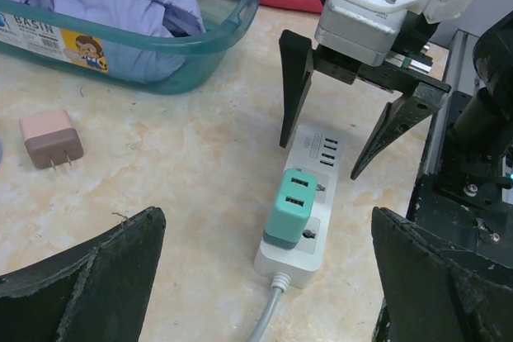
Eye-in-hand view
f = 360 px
Stretching a string straight from the camera to each, which of the white power strip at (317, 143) or the teal plug at (290, 213) needs less string? the teal plug
Splitting the picture with one vertical line so the white power strip and the brownish plug at (50, 136) land on different sides, which side gets the white power strip: right or left? right
If you guide a person facing the camera toward the brownish plug at (50, 136) by clock directions, with 12 straight ahead, is it closer to 3 o'clock or 9 o'clock? 3 o'clock
A robot ignoring depth compares the image sizes of the white power strip and the teal plug at (290, 213). Would it overestimate or underestimate the true size of the white power strip relative to the teal plug at (290, 213)? underestimate
